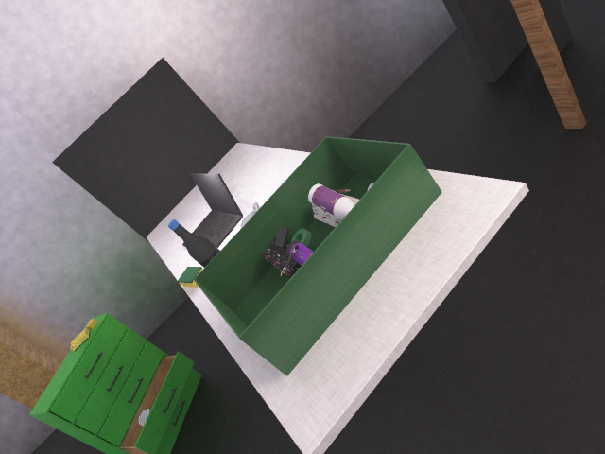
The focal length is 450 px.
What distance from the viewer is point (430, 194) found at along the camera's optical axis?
1.140 m

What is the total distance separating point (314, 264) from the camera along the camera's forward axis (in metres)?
1.024

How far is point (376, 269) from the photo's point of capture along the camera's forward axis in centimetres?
111.2

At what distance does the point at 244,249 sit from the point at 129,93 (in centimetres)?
138.5

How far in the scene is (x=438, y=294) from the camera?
3.109 ft

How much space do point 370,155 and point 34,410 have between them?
2172 millimetres

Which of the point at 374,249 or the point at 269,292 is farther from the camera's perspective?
the point at 269,292

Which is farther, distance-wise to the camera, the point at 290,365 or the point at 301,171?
the point at 301,171

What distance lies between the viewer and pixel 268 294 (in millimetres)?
1334

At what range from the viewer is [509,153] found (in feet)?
8.168

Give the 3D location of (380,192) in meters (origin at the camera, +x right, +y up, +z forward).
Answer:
(0.185, 0.082, 1.066)

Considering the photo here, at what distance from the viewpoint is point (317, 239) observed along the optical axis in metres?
1.371

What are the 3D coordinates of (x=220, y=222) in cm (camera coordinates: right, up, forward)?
(-34.8, 1.8, 191.7)

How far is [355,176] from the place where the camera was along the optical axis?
4.865 feet

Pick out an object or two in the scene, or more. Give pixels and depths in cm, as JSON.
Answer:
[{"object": "sponge", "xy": [189, 276], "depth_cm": 169.0}, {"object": "laptop", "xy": [219, 207], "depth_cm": 198.0}, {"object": "bottle", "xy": [330, 200], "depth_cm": 116.4}]

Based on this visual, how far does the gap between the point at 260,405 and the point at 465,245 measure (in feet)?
5.777

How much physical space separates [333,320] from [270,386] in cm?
21.5

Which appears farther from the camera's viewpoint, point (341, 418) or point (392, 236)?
point (392, 236)
